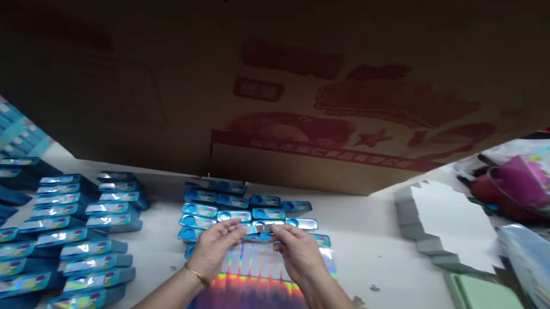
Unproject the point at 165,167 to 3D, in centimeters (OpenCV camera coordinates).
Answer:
(-37.4, 5.8, 56.7)

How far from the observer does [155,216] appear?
1.406 ft

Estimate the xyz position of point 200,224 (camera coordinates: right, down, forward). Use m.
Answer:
(-0.168, 0.211, 0.374)

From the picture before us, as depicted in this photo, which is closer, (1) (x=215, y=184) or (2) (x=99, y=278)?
(2) (x=99, y=278)

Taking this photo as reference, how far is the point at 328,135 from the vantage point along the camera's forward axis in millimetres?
401

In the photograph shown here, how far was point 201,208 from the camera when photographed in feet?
1.300

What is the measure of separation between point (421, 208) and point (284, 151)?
52.2 centimetres

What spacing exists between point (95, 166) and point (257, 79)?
2.003ft

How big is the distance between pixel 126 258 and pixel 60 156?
1.598 ft

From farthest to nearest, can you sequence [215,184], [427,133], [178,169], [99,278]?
1. [178,169]
2. [215,184]
3. [427,133]
4. [99,278]

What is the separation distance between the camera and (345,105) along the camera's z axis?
337 millimetres

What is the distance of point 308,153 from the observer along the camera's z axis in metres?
0.449

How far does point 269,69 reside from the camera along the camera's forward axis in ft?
0.883

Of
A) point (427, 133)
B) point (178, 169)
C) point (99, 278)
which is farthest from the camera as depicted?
point (178, 169)

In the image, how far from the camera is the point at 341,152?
458 mm

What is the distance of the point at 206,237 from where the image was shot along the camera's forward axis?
0.882ft

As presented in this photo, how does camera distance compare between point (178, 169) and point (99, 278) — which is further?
point (178, 169)

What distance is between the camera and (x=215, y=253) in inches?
9.68

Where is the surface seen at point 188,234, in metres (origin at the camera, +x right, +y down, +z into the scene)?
(-0.187, 0.232, 0.353)

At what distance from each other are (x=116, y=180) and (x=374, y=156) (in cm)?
62.9

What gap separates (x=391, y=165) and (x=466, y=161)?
83.7 cm

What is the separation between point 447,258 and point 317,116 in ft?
2.089
